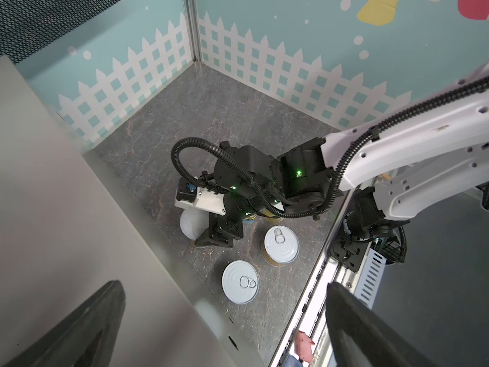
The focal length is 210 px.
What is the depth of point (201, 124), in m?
0.69
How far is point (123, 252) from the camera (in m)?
0.17
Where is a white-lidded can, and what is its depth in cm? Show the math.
Location: (240, 274)
Edges: (222, 282), (258, 282)
Size in pixels = 258 − 222 = 36 px
Real size ≈ 7.3 cm
Depth = focal length × real size / size in pixels = 210 × 7.3 / 36 = 42.6 cm
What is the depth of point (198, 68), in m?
0.82
